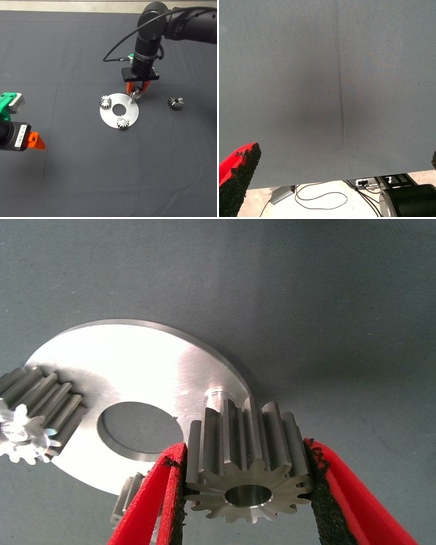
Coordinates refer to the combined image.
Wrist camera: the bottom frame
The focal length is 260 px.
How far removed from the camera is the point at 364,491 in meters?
0.07

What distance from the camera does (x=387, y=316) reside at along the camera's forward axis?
0.390ft

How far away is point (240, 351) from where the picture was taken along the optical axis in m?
0.13

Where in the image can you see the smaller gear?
(249,457)

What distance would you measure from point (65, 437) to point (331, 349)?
13.3 cm

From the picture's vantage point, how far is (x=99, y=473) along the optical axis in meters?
0.17

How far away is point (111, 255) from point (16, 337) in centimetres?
6.2

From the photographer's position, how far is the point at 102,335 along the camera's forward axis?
11.6 centimetres

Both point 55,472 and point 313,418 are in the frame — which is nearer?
point 313,418

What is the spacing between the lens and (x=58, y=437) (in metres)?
0.12

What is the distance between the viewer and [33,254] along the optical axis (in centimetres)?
10.3

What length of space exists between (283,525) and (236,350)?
17.2 centimetres

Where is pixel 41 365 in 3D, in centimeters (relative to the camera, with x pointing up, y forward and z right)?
(0.6, 12.4, -8.6)

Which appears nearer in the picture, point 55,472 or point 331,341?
point 331,341

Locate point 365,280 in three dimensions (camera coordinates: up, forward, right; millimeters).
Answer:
(42, 110, 61)

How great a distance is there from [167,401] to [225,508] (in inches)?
2.51

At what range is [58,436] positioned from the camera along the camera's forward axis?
11.6 centimetres

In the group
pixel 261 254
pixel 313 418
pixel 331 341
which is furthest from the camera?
pixel 313 418

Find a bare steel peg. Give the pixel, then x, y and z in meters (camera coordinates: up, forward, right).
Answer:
(222, 390), at (-0.006, 0.131, 0.001)
